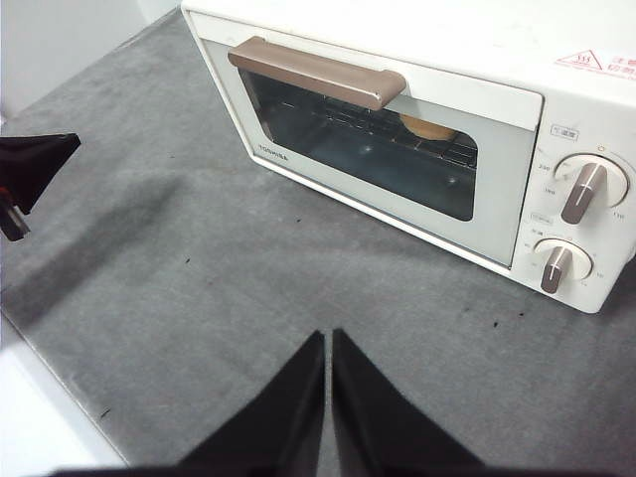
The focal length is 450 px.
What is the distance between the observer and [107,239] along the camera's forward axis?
0.529 meters

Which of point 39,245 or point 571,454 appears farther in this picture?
point 39,245

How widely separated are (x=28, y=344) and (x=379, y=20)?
17.80 inches

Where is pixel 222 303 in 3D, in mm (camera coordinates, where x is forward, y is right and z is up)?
(439, -102, -65)

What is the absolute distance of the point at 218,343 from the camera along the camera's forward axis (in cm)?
41.3

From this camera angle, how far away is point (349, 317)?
1.311 ft

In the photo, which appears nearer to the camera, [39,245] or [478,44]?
[478,44]

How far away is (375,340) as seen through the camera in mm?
381

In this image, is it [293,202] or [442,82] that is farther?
[293,202]

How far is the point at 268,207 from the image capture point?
506 millimetres

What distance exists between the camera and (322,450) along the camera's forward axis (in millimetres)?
337

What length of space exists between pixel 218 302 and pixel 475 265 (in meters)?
0.246

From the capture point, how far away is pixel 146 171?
59.4cm

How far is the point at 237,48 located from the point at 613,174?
0.270 meters

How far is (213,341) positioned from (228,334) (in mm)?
15

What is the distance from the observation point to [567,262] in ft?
0.945

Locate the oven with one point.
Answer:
[417, 149]

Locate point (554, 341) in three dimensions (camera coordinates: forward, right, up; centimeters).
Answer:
(34.8, 17.6, -8.1)
